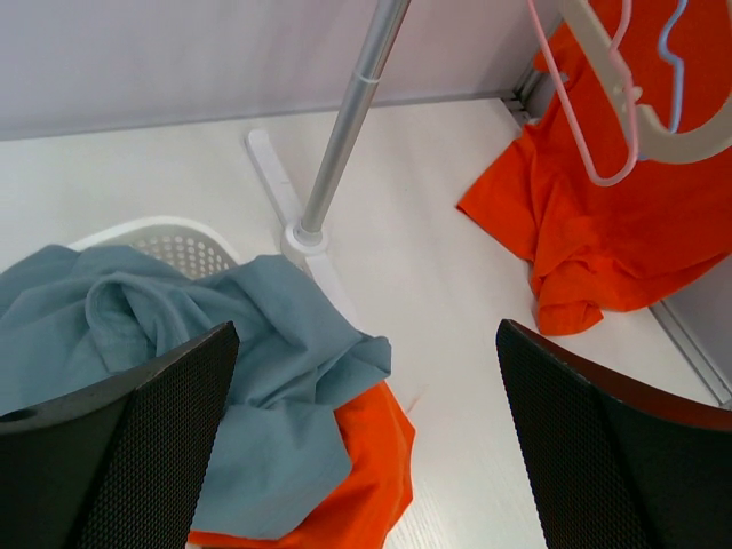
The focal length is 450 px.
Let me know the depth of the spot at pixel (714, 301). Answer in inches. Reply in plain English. It's about 26 inches away.
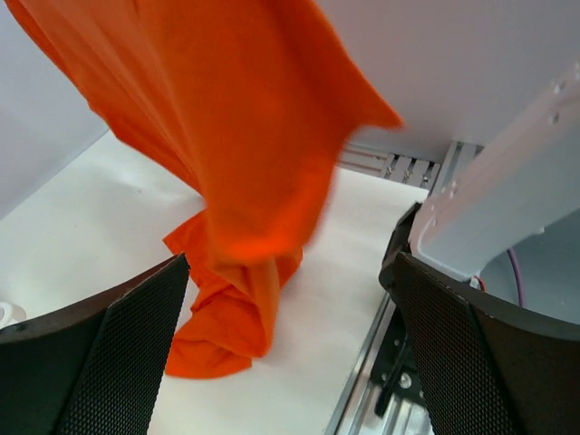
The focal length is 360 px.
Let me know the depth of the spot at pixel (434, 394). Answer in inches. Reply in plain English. It's about 4 inches away.
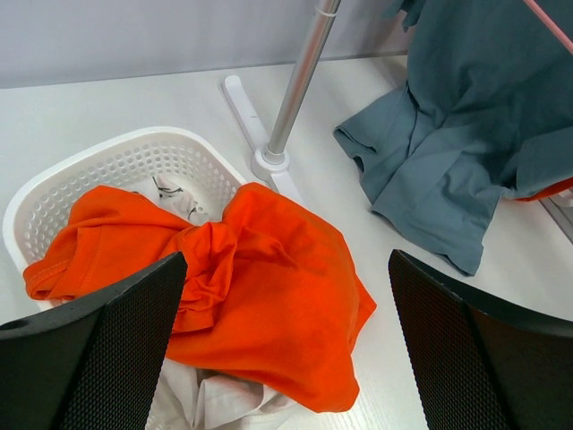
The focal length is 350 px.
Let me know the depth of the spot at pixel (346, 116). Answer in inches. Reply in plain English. It's about 25 inches away.
